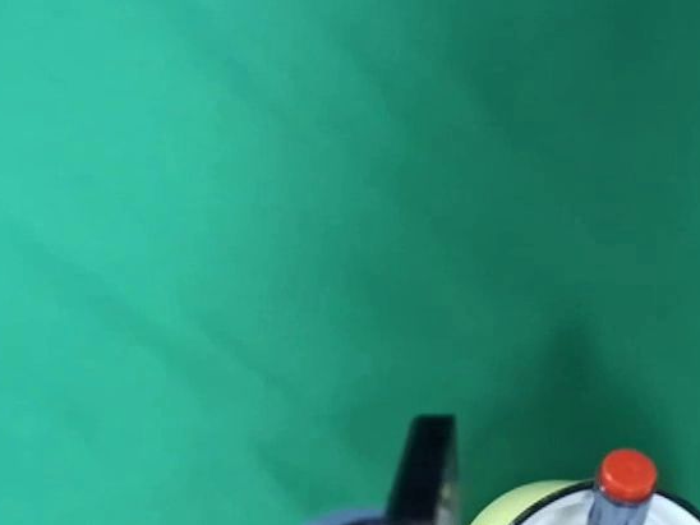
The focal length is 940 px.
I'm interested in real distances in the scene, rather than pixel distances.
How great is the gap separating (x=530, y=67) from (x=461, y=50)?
0.030 m

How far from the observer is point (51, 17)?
1.292 ft

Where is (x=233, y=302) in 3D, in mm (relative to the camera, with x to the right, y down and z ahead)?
(-43, 16, 377)

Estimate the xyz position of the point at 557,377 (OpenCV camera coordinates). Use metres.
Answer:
(0.085, 0.047, 0.376)

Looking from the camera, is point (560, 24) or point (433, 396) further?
point (560, 24)

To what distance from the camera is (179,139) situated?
15.24 inches

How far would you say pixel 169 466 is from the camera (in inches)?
14.41

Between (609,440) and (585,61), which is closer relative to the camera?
(609,440)

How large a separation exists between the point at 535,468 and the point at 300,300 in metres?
0.115

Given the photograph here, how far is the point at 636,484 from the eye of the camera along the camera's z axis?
260 mm

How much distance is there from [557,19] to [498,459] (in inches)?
7.43

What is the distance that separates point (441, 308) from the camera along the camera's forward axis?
1.243 feet

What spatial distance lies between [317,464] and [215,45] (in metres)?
0.169

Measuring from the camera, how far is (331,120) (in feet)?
1.281

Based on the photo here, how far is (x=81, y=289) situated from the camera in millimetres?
376

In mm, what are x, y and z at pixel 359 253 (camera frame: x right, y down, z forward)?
(5, -3, 381)

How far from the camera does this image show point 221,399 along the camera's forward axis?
371 mm

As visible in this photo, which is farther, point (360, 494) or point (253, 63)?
point (253, 63)

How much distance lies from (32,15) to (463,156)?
169 mm

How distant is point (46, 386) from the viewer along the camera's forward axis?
0.370 metres

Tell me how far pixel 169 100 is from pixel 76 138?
0.037 metres
